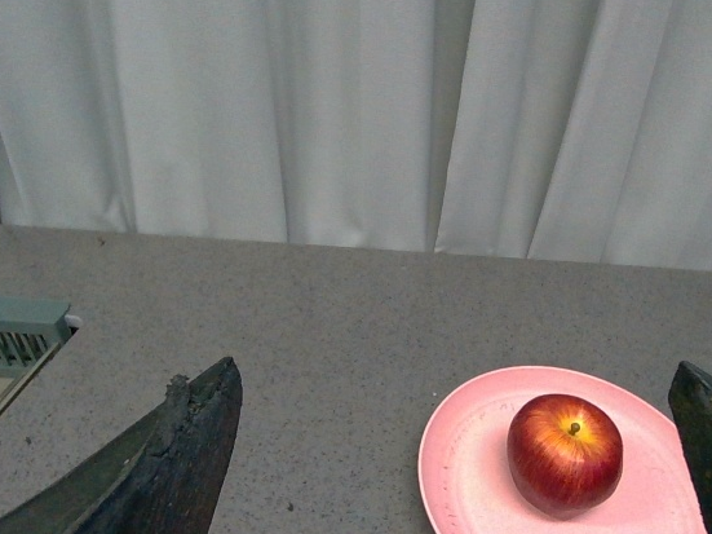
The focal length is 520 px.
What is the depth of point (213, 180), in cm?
65.4
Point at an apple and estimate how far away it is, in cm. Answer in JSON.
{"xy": [564, 453], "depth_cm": 34.2}
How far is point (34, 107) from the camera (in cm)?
60.7
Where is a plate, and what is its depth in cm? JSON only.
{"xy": [468, 482], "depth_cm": 39.3}
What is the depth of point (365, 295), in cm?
60.9
